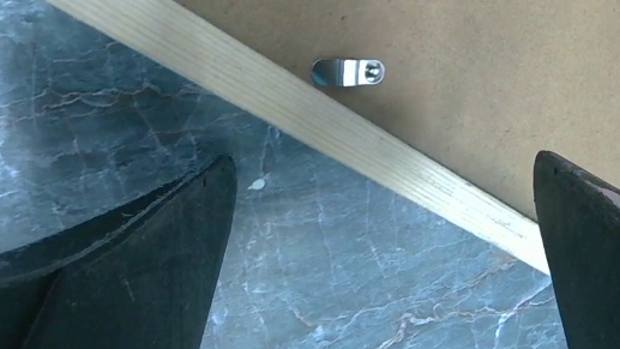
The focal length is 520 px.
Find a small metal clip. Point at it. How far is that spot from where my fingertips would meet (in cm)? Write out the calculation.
Where the fingertips would meet: pixel (381, 167), depth ≈ 14.9 cm
Small metal clip: pixel (347, 72), depth ≈ 15.8 cm
Forward = object depth - fingertip depth = 15.8 - 14.9 = 0.9 cm
Right of the fingertips ≈ -1.0 cm
Down from the fingertips ≈ -2.8 cm
Total distance = sqrt(forward^2 + right^2 + down^2) = sqrt(0.9^2 + (-1.0)^2 + (-2.8)^2) = 3.1 cm
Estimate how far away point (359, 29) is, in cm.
16.0
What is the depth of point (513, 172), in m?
0.198
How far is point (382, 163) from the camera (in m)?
0.169
